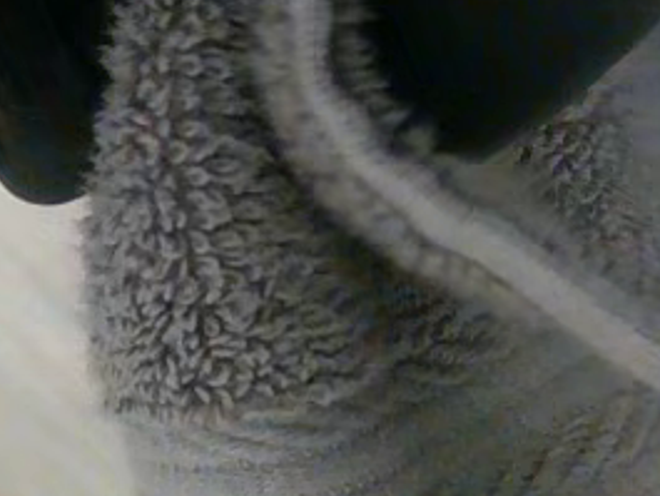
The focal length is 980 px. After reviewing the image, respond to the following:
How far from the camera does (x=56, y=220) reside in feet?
2.00

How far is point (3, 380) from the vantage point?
58.1 centimetres

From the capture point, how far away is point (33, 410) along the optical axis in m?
0.58

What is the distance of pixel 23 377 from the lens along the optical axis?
1.913 ft

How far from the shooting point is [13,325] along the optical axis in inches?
23.23

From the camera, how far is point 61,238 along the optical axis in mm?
608
